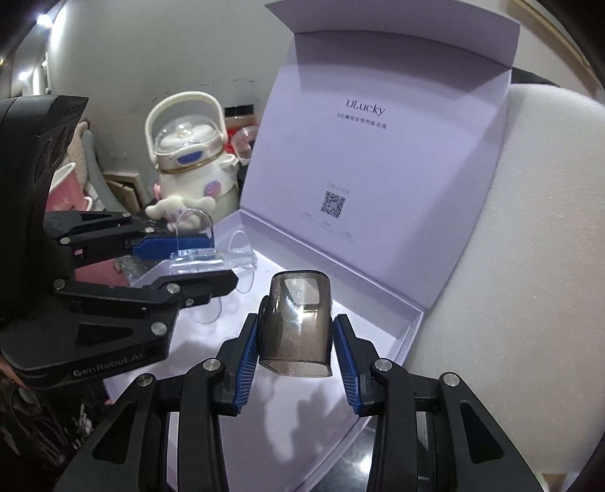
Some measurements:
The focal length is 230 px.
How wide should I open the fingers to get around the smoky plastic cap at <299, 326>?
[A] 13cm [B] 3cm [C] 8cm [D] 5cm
B
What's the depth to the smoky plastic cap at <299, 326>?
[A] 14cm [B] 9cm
B
